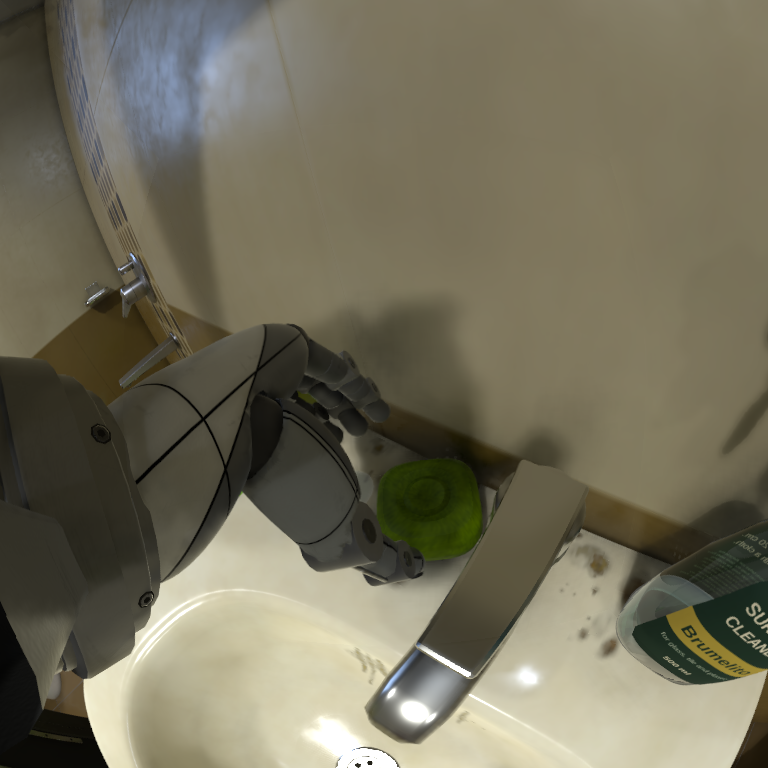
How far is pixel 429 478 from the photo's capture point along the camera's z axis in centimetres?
21.4

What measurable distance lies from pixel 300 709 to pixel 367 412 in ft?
0.99

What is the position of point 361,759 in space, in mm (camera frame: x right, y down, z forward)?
(-21, 346, 164)

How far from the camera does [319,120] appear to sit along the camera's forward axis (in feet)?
0.42

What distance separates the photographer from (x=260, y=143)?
0.16 m

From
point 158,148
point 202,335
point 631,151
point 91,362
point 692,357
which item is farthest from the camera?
point 91,362

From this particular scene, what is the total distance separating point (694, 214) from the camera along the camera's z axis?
0.208 ft

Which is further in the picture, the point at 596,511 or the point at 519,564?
the point at 596,511

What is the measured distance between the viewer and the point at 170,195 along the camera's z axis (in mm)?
284

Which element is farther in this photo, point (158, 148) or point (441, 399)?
point (158, 148)

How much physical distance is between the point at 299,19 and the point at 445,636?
0.25 m

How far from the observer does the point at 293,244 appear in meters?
0.21

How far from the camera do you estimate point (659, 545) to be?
0.500ft

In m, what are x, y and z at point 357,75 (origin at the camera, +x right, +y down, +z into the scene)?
(-0.012, -0.135, 0.101)

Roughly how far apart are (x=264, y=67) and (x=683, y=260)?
0.722 feet

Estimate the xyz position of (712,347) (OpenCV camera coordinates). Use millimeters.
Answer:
(124, -14, 82)

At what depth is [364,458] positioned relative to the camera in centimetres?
28.4

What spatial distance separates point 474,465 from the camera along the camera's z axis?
0.24m

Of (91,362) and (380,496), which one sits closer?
(380,496)

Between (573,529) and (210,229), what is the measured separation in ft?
1.17

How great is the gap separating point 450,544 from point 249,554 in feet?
0.52

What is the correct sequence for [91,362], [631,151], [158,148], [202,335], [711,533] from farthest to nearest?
1. [91,362]
2. [202,335]
3. [158,148]
4. [711,533]
5. [631,151]

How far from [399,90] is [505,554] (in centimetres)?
17.3
